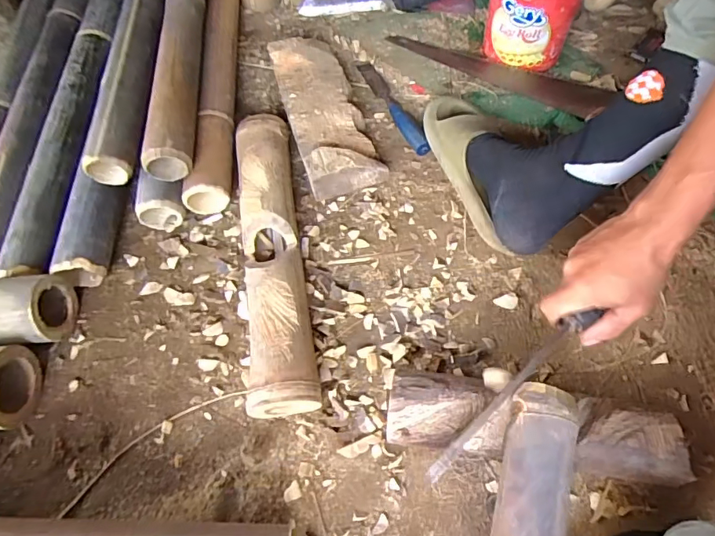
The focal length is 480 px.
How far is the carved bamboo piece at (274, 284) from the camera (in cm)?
59.6
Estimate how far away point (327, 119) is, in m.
0.685
